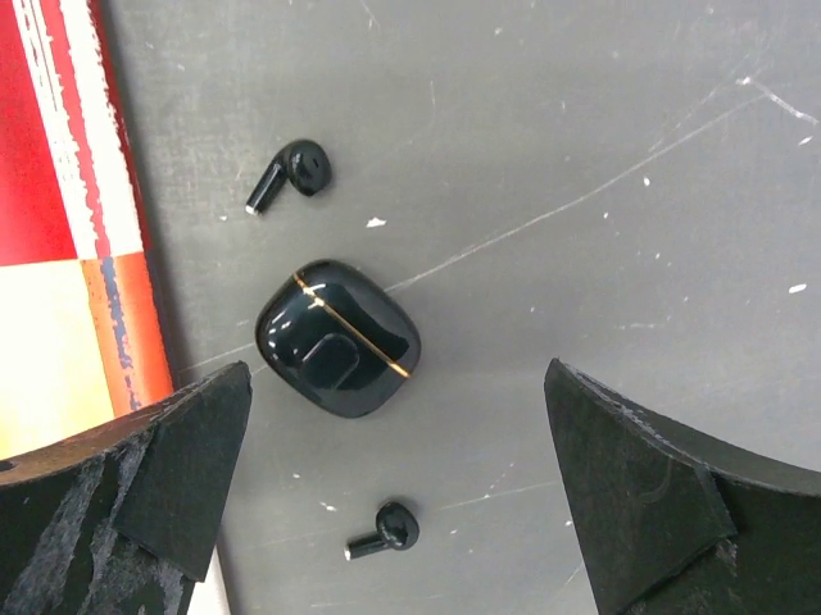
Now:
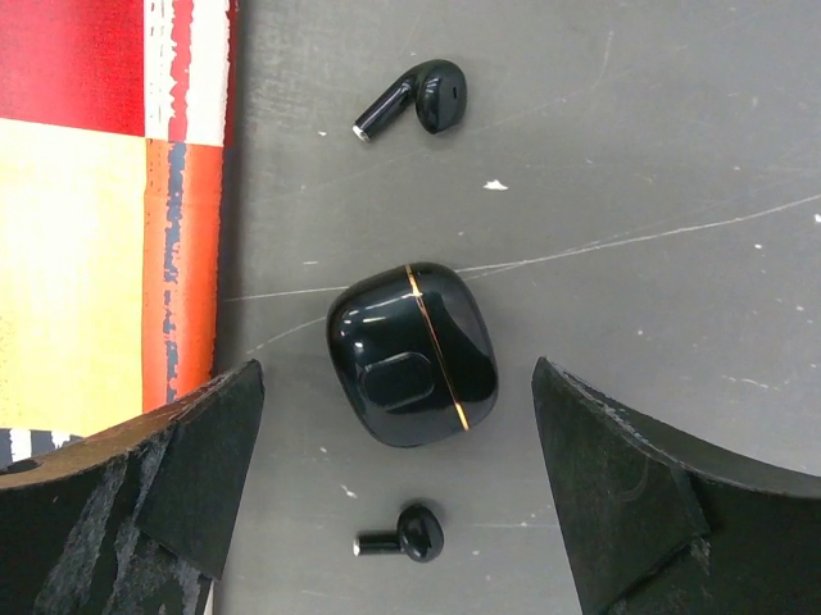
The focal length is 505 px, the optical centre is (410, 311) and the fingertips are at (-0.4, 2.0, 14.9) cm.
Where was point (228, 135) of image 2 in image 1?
[146, 240]
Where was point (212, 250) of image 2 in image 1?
[155, 334]
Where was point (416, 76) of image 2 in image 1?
[283, 156]
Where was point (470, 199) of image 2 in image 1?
[358, 238]
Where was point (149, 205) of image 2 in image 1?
[95, 311]
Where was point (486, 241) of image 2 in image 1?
[382, 268]
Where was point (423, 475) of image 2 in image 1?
[389, 475]
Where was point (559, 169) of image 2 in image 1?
[424, 196]
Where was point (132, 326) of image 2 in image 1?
[105, 411]
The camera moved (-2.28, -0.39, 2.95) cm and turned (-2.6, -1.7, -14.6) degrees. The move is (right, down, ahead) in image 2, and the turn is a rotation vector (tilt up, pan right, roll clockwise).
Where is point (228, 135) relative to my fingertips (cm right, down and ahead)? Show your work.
Match in image 1: (146, 240)
Lens distortion: small
Corrected for the turn = (146, 240) rotated by (2.6, 1.7, 14.6) degrees = (191, 156)
Parallax in x = 191 − 228 = -37 px
Pixels from centre = 191 − 410 = -219 px
Depth = (focal length × move right − pixels from centre × move ahead) / parallax = (505 × (-2.28) − (-219) × 2.95) / (-37) = (-1151.4 − (-646.05)) / (-37) = -505.35 / (-37) = 13.7 cm
Right of the camera = (x − centre x) × depth / focal length = (228 − 410) × 13.7 / 505 = -4.9 cm
Down from the camera = (y − centre y) × depth / focal length = (135 − 311) × 13.7 / 505 = -4.8 cm
Offset = (right, down, depth) − fingertips = (-4.9, -4.8, 13.7) − (-0.4, 2.0, 14.9) = (-4.5, -6.8, -1.2) cm
If I closed now, would that point be between the fingertips? no
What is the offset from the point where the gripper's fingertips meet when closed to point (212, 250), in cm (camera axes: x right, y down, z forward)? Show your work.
Match in image 1: (155, 334)
Lens distortion: small
Corrected for the turn = (155, 334) rotated by (2.6, 1.7, 14.6) degrees = (178, 249)
Parallax in x = 178 − 212 = -34 px
Pixels from centre = 178 − 410 = -232 px
Depth = (focal length × move right − pixels from centre × move ahead) / parallax = (505 × (-2.28) − (-232) × 2.95) / (-34) = (-1151.4 − (-684.4)) / (-34) = -467 / (-34) = 13.7 cm
Right of the camera = (x − centre x) × depth / focal length = (212 − 410) × 13.7 / 505 = -5.4 cm
Down from the camera = (y − centre y) × depth / focal length = (250 − 311) × 13.7 / 505 = -1.7 cm
Offset = (right, down, depth) − fingertips = (-5.4, -1.7, 13.7) − (-0.4, 2.0, 14.9) = (-5.0, -3.7, -1.2) cm
If I closed now, would that point be between the fingertips? no
